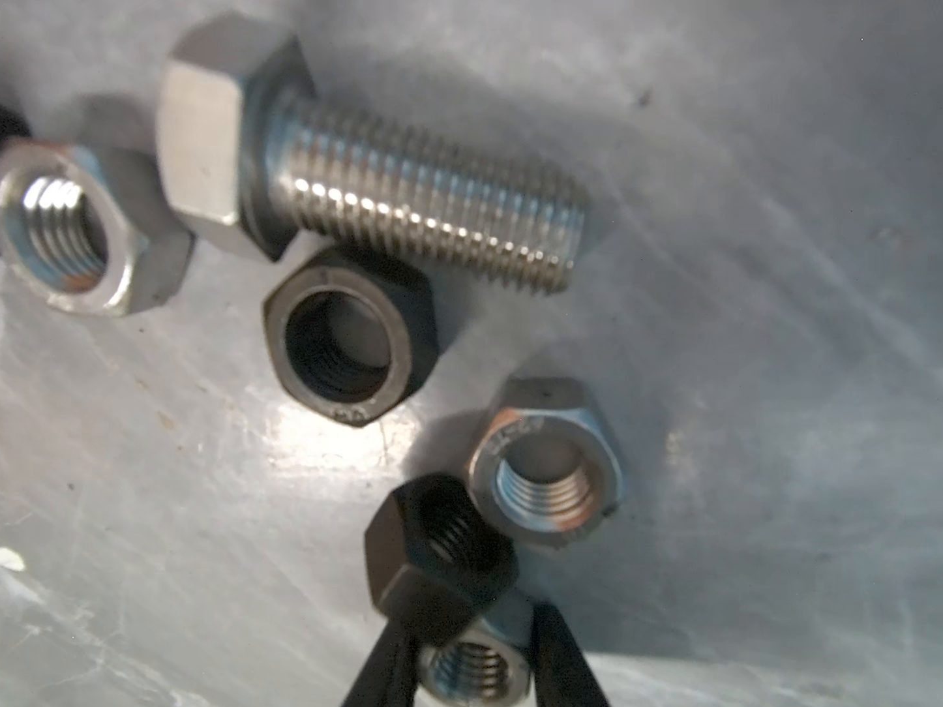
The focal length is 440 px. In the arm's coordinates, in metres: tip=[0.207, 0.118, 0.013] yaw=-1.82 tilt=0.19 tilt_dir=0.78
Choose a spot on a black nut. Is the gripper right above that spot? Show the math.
Black nut: pixel (437, 549)
Spot straight below the gripper: (470, 631)
Gap right in the picture ≈ -0.002 m
Gap up in the picture ≈ 0.032 m
Picture right, in the arm's axes = (cos(yaw), sin(yaw)) = (cos(-1.82), sin(-1.82)) = (-0.247, -0.969)
Picture up, in the arm's axes = (-sin(yaw), cos(yaw)) = (0.969, -0.247)
Move = gap right × picture right + gap up × picture up = -0.002 × (-0.247, -0.969) + 0.032 × (0.969, -0.247) = (0.032, -0.006) m
New position = tip + move = (0.207, 0.118) + (0.032, -0.006) = (0.239, 0.112) m
Distance to move = √(0.032² + (-0.006)²) = 0.033 m
Lined up (within 0.02 m)? 0.033 ≥ 0.02, so no
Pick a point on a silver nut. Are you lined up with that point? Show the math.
Silver nut: pixel (477, 670)
Spot straight below the gripper: (470, 631)
Gap right in the picture ≈ 0.003 m
Gap up in the picture ≈ -0.001 m
Picture right, in the arm's axes = (cos(yaw), sin(yaw)) = (cos(-1.82), sin(-1.82)) = (-0.247, -0.969)
Picture up, in the arm's axes = (-sin(yaw), cos(yaw)) = (0.969, -0.247)
Move = gap right × picture right + gap up × picture up = 0.003 × (-0.247, -0.969) + (-0.001) × (0.969, -0.247) = (-0.002, -0.003) m
New position = tip + move = (0.207, 0.118) + (-0.002, -0.003) = (0.205, 0.115) m
Distance to move = √((-0.002)² + (-0.003)²) = 0.004 m
Lined up (within 0.02 m)? 0.004 < 0.02, so yes
